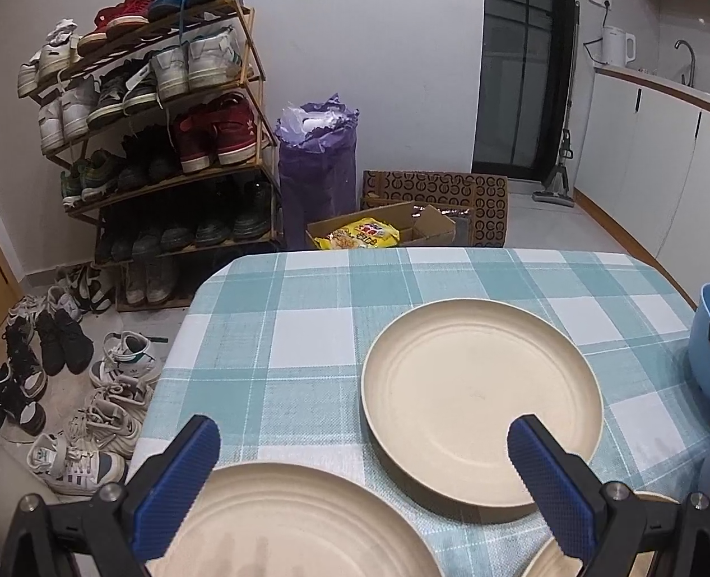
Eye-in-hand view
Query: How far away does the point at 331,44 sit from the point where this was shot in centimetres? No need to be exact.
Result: 82 centimeters
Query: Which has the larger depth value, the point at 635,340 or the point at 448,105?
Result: the point at 448,105
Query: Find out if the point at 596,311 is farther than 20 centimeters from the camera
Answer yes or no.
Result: yes
